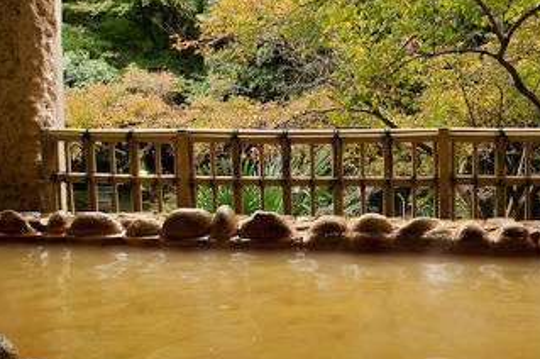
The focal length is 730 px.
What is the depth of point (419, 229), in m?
5.059
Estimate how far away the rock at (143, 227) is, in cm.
539.5
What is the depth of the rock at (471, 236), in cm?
493.0
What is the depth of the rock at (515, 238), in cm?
487.1
